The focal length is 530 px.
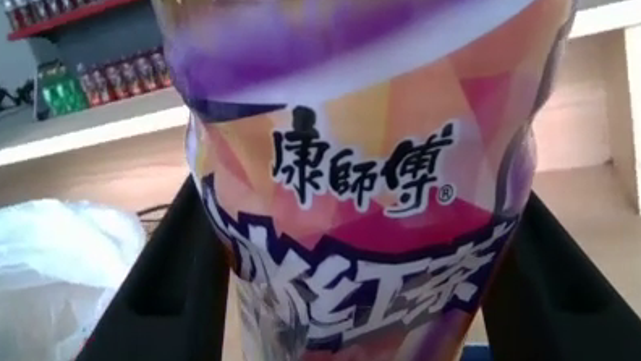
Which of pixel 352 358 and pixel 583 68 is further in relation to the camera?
pixel 583 68

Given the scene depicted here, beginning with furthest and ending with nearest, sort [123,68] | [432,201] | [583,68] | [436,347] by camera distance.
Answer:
[123,68], [583,68], [436,347], [432,201]

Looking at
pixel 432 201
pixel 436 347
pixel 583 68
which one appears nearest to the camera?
pixel 432 201

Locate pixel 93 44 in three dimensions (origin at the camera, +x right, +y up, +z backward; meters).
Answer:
(-0.959, 0.575, -2.221)

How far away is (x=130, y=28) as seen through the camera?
2.164 meters

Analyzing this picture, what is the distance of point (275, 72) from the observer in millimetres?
66

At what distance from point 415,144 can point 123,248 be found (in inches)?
16.61

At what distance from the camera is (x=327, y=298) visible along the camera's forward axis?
8.5 centimetres

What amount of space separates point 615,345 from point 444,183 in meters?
0.034

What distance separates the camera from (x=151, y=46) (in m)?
2.194

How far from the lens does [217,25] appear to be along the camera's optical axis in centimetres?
6.6

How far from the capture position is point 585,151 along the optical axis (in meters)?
0.517

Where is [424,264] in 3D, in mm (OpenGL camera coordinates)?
(16, -13, -81)

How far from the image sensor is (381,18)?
0.199ft

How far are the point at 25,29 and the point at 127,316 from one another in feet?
7.890

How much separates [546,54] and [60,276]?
1.666 ft

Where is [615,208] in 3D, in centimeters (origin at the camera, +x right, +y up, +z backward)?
(24.9, -2.3, -45.0)

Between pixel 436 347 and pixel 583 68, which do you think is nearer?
pixel 436 347

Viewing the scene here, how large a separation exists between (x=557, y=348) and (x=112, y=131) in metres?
0.570

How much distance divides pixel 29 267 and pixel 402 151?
0.506 m

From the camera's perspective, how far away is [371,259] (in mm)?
80

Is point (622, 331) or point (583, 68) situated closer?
point (622, 331)

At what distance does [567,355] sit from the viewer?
7.4 cm
